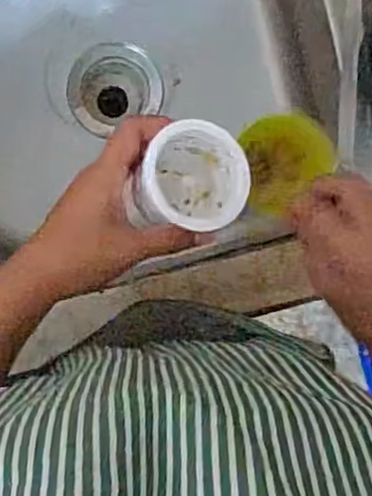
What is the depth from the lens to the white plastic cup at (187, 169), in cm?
47.7
